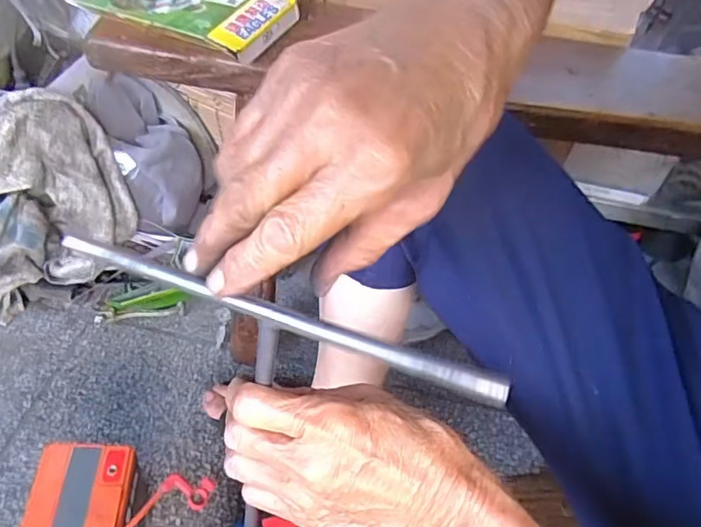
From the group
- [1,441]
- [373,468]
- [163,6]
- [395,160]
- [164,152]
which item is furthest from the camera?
[164,152]

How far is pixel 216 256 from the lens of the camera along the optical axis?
22.7 cm

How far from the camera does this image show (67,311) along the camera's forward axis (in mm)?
758

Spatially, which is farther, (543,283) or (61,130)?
(61,130)

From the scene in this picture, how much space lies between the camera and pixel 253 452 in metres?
0.268

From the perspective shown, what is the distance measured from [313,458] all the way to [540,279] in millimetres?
216

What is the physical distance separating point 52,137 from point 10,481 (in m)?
0.438

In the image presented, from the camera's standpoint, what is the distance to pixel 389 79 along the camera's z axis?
0.665ft

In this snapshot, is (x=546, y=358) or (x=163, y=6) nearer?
(x=546, y=358)

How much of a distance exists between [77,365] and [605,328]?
2.035 ft

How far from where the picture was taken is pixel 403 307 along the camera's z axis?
19.64 inches

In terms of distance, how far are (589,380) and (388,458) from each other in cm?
18.2

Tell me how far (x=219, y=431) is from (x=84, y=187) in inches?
15.61

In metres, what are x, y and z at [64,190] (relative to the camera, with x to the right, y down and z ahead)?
(-0.407, -0.104, 0.764)

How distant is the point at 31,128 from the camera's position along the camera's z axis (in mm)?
704

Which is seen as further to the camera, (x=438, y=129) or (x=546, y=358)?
(x=546, y=358)

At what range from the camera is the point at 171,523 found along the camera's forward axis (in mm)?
572

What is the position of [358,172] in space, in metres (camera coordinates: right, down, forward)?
(0.002, -0.030, 0.194)

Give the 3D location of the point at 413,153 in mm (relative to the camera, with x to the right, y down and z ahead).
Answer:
(20, -36, 197)

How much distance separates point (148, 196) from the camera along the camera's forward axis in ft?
2.702

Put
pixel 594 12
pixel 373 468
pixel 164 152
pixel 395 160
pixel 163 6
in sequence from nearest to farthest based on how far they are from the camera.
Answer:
pixel 395 160, pixel 373 468, pixel 163 6, pixel 594 12, pixel 164 152

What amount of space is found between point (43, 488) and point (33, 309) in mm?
407

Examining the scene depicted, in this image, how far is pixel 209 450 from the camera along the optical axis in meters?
0.644
